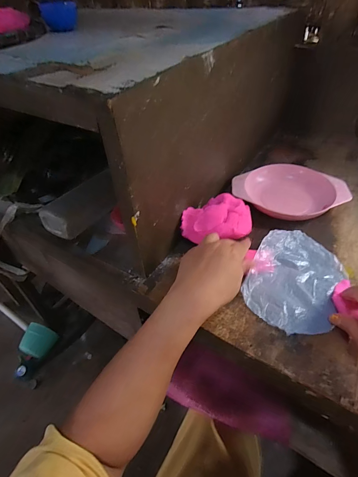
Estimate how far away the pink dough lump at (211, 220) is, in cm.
42.1
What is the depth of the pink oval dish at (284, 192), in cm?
49.2
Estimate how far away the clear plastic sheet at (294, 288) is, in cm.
36.8
